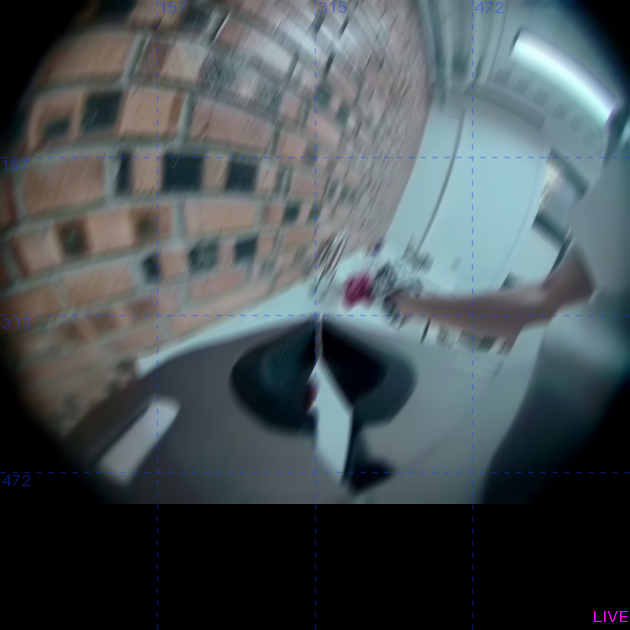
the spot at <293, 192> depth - 27.3 cm
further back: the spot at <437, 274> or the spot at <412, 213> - the spot at <412, 213>
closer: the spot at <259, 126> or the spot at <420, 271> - the spot at <259, 126>
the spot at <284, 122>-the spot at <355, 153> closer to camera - the spot at <284, 122>
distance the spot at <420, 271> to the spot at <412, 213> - 60.6 cm
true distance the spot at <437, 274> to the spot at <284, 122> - 149.4 cm
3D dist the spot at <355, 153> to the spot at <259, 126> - 29.3 cm
